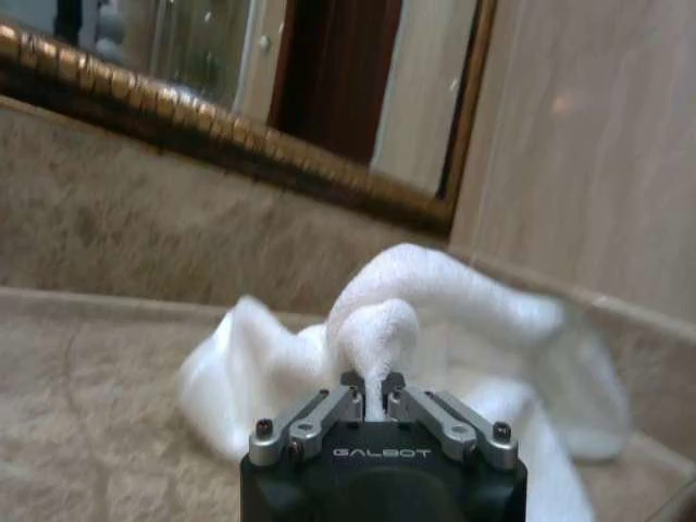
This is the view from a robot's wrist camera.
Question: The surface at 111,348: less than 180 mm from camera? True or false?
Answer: false

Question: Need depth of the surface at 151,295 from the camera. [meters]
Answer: 0.352 m

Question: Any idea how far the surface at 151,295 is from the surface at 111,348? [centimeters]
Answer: 8.9 cm

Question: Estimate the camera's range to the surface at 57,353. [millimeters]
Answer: 241 mm

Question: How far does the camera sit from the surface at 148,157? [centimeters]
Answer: 33.8 cm

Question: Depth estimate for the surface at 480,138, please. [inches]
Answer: 25.4 in

